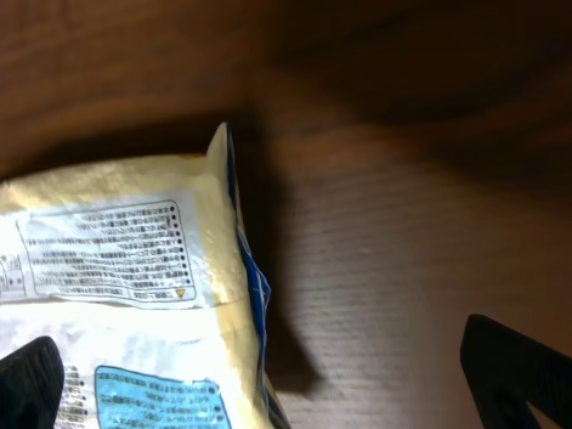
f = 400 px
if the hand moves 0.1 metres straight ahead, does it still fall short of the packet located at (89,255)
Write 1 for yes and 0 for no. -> 0
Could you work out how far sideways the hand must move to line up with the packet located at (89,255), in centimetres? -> Should be 6.2 centimetres left.
